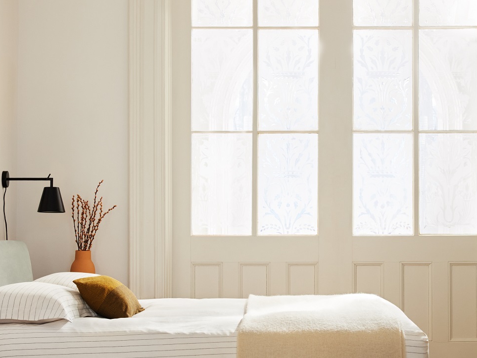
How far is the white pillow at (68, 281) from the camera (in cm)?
356.1
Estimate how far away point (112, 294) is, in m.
3.33
